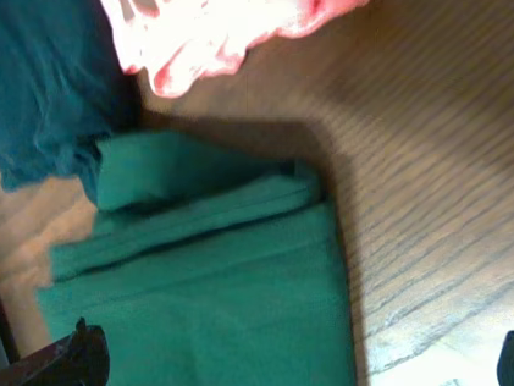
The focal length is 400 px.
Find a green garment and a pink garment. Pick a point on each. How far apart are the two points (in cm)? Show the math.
Green garment: at (204, 273), depth ≈ 15.6 cm
Pink garment: at (186, 42), depth ≈ 17.0 cm
Gap across the image ≈ 9.8 cm
Depth gap = 17.0 - 15.6 = 1.4 cm
Distance = √(gap across the image² + depth gap²) = √(9.8² + 1.4²) = 9.9 cm
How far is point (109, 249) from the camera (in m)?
0.156
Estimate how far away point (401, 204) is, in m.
0.178
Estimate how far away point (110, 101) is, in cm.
22.8
